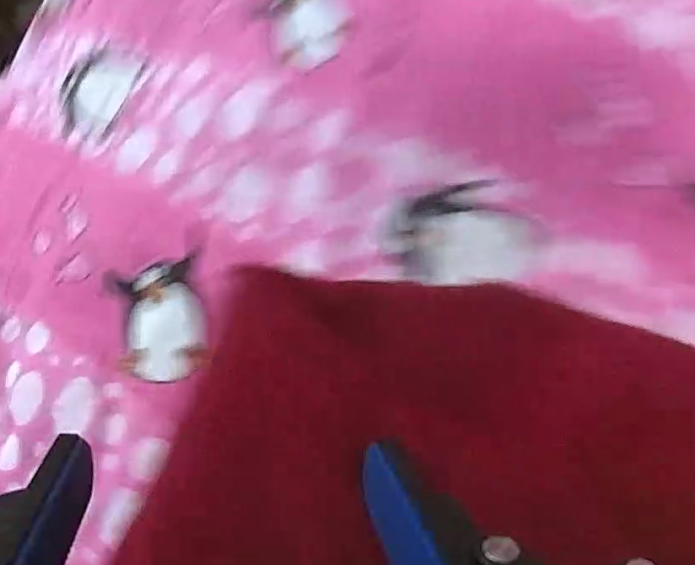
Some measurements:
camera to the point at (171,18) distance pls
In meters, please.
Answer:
I'd say 0.218 metres.
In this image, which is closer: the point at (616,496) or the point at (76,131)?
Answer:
The point at (616,496) is nearer the lens.
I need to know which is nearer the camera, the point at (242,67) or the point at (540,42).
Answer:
That's the point at (540,42).
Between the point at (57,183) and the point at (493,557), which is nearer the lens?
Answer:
It's the point at (493,557).
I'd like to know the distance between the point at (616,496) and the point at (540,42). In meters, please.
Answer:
Straight line: 0.144 metres.
